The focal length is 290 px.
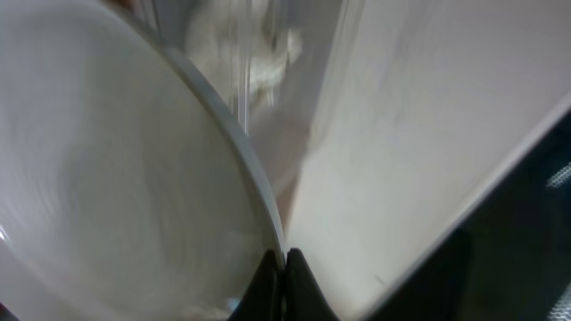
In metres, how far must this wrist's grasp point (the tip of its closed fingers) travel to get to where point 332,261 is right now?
0.942

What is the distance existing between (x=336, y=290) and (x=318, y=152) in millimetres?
607

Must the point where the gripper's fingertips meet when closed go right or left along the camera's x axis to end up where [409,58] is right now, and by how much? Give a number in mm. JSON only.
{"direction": "right", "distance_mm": 211}

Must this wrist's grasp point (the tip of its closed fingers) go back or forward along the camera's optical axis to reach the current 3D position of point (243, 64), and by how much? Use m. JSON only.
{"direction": "forward", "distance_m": 0.194}

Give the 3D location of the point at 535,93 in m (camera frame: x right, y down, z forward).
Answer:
(0.364, -0.100, 0.419)

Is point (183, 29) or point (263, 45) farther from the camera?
point (263, 45)

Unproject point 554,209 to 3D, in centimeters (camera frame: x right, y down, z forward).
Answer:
(46.1, 8.4, 49.4)

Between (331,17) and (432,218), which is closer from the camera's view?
(331,17)

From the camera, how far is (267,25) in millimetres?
300

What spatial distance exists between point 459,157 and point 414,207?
0.170m

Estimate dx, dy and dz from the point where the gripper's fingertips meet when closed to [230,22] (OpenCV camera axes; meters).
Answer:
(-0.050, -0.160, 0.167)

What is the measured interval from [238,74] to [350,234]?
2.186 ft

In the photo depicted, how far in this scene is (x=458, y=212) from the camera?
0.602 m

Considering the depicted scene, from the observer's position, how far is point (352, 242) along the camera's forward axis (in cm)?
85.4

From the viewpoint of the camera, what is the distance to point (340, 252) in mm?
920

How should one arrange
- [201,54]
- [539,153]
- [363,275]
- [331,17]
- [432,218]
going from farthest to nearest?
[363,275]
[432,218]
[539,153]
[331,17]
[201,54]

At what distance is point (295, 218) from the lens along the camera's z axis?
3.117ft

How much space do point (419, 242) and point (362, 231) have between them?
15.0cm

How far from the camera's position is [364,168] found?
67.9cm

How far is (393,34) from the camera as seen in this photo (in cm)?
48.5

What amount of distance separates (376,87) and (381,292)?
2.235ft

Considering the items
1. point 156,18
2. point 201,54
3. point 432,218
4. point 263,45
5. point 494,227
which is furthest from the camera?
point 432,218

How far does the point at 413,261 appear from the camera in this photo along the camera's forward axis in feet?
2.490

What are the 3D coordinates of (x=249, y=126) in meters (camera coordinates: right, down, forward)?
(-0.054, -0.051, 0.420)

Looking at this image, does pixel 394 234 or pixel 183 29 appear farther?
pixel 394 234

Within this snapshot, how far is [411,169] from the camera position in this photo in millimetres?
609

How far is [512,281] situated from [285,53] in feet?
2.259
